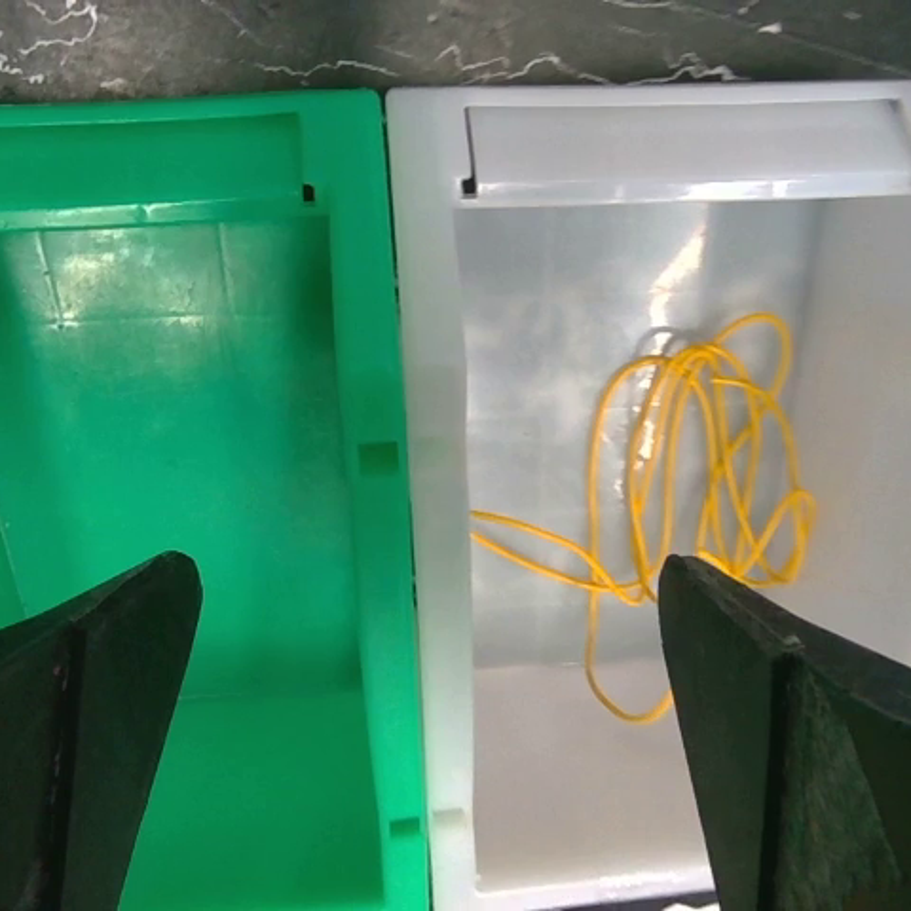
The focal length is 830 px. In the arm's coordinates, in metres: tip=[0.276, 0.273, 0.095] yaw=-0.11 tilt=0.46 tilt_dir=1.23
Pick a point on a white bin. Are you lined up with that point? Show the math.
White bin: pixel (543, 257)
Going straight down, the gripper lands at: (421, 561)
Error right in the picture: about 0.038 m
Error up in the picture: about 0.040 m
Picture right, in the arm's axes = (cos(yaw), sin(yaw)) = (cos(-0.11), sin(-0.11)) = (0.994, -0.110)
Picture up, in the arm's axes = (-sin(yaw), cos(yaw)) = (0.110, 0.994)
Move = error right * picture right + error up * picture up = 0.038 * (0.994, -0.110) + 0.040 * (0.110, 0.994) = (0.042, 0.036) m
Goal = tip + move = (0.276, 0.273) + (0.042, 0.036) = (0.318, 0.309) m
Distance to move = sqrt(0.042^2 + 0.036^2) = 0.055 m
Lined up (within 0.02 m)? 0.055 >= 0.02, so no
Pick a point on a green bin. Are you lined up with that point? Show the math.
Green bin: pixel (29, 352)
Going straight down, the gripper lands at: (421, 561)
Error right in the picture: about -0.091 m
Error up in the picture: about 0.019 m
Picture right, in the arm's axes = (cos(yaw), sin(yaw)) = (cos(-0.11), sin(-0.11)) = (0.994, -0.110)
Picture up, in the arm's axes = (-sin(yaw), cos(yaw)) = (0.110, 0.994)
Move = error right * picture right + error up * picture up = -0.091 * (0.994, -0.110) + 0.019 * (0.110, 0.994) = (-0.088, 0.029) m
Goal = tip + move = (0.276, 0.273) + (-0.088, 0.029) = (0.188, 0.302) m
Distance to move = sqrt((-0.088)^2 + 0.029^2) = 0.093 m
Lined up (within 0.02 m)? 0.093 >= 0.02, so no
